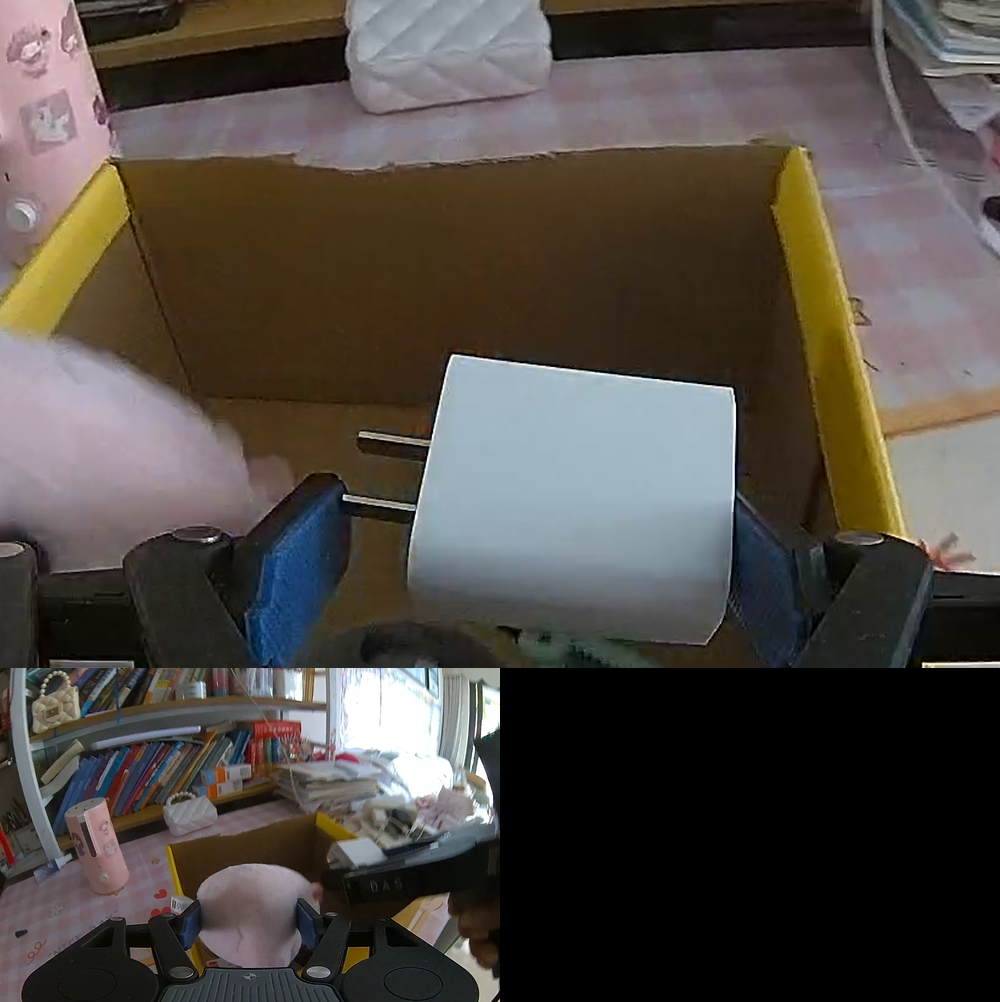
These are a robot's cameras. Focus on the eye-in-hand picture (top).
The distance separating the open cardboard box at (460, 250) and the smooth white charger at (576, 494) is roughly 18 cm.
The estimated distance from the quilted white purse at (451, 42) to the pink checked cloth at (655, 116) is 13 cm.
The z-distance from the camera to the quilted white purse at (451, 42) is 53 cm.
